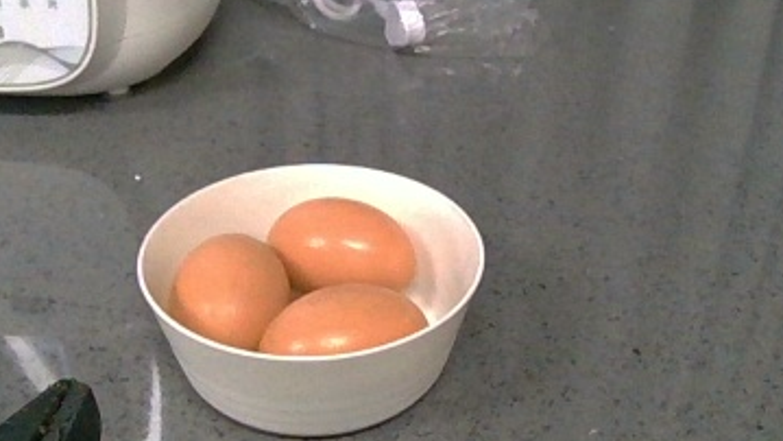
Q1. How far in front of the tool tip does the bowl at 317,378 sit along the gripper's pointing direction, ignoring sideways offset? Round it.
A1. 5 inches.

Q2. Sideways move to line up with the bowl at 317,378, please.
Options: 1 inch right | 1 inch left
A2. 1 inch left

